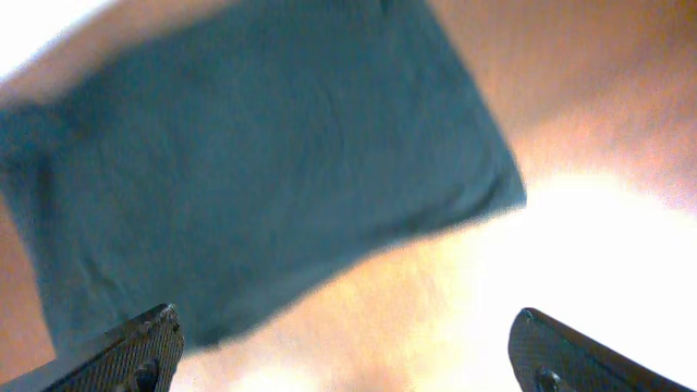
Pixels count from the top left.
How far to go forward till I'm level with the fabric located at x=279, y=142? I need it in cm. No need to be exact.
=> approx. 36 centimetres
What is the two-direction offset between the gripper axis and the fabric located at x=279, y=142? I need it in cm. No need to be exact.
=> left: 9 centimetres, down: 5 centimetres
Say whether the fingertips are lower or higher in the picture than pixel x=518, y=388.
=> higher
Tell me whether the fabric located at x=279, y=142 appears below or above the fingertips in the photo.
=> above
